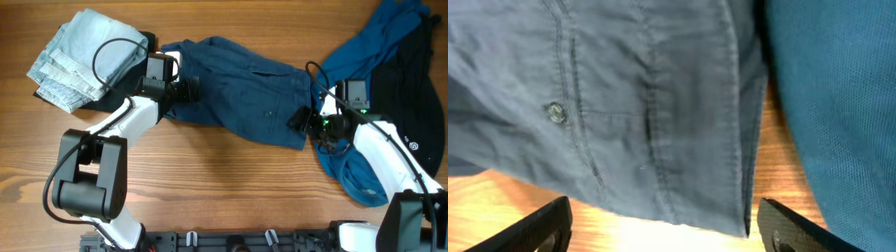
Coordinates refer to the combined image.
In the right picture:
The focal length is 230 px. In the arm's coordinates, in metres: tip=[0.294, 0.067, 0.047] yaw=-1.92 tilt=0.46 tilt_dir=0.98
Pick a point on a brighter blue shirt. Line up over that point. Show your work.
Brighter blue shirt: at (840, 105)
Going straight down, the gripper lands at: (703, 162)
Gap right in the image ≈ 0.058 m
Gap up in the image ≈ 0.041 m
Image right, in the arm's axes = (cos(yaw), sin(yaw)) = (cos(-1.92), sin(-1.92)) = (-0.342, -0.940)
Image up, in the arm's axes = (-sin(yaw), cos(yaw)) = (0.940, -0.342)
Move = gap right × image right + gap up × image up = 0.058 × (-0.342, -0.940) + 0.041 × (0.940, -0.342) = (0.019, -0.069) m
New position = tip + move = (0.294, 0.067) + (0.019, -0.069) = (0.313, -0.002) m
Length of the move = √(0.019² + (-0.069)²) = 0.072 m
Lined up before moving (within 0.02 m)? 0.072 ≥ 0.02, so no
